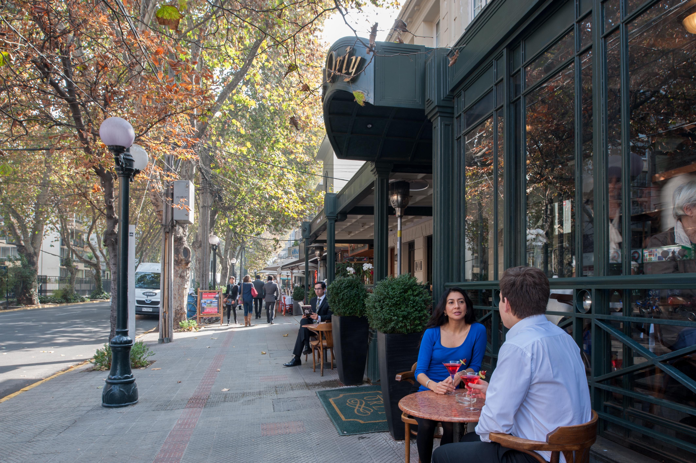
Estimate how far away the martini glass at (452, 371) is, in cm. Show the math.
Edge pixels: (452, 360), (453, 394)
True size: about 23.2 cm
Size in pixels = sqrt((453 - 452)^2 + (394 - 360)^2) = 34 px
Focal length: about 470 px
Depth = focal length * true size / size in pixels = 470 * 23.2 / 34 = 320.7 cm
